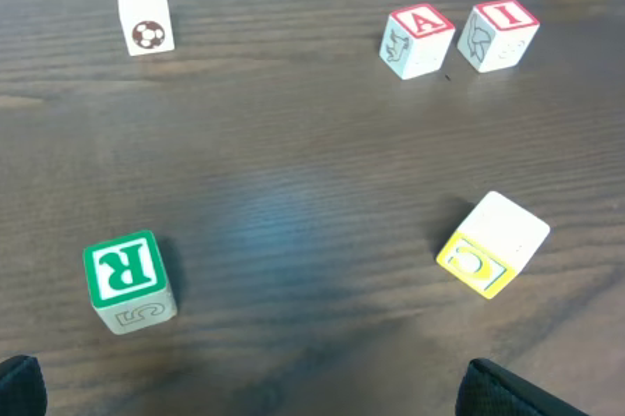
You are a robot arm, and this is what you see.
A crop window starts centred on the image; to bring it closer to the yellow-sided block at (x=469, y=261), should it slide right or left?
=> right
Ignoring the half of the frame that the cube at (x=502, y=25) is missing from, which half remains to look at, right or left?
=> right
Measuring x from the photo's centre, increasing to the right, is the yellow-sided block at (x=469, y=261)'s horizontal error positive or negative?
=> positive
